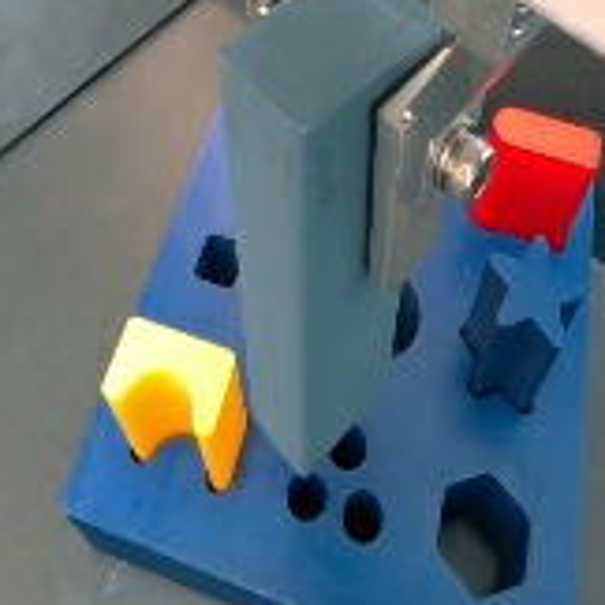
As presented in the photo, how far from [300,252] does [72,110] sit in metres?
0.369

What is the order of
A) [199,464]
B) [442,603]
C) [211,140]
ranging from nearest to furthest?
[442,603], [199,464], [211,140]

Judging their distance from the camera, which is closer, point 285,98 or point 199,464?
point 285,98

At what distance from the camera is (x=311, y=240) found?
0.401ft

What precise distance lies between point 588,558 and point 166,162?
324mm

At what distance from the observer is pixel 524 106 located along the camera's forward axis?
14.92 inches

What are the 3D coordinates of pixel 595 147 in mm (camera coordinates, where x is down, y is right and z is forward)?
(-57, 144, 281)

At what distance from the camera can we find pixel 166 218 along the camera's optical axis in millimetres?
395

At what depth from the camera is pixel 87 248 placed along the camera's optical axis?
15.19 inches

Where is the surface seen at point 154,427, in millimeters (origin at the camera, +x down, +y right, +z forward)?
(43, -66, 266)

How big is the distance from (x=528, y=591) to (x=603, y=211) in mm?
204

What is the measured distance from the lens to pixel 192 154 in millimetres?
417

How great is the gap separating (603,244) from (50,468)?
352 millimetres

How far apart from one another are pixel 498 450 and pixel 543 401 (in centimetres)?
3.2

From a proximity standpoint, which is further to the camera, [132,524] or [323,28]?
[132,524]

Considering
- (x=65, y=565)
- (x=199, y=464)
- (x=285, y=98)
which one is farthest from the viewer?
(x=65, y=565)

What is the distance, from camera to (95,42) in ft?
1.462

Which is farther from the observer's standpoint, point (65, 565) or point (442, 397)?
point (65, 565)

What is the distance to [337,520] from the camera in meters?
0.261

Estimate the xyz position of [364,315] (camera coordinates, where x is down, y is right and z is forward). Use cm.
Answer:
(0.3, 1.7, 15.7)

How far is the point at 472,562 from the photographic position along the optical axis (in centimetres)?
29.7

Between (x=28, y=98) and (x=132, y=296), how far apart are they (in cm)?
15.0

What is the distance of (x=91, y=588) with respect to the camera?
30.0 centimetres
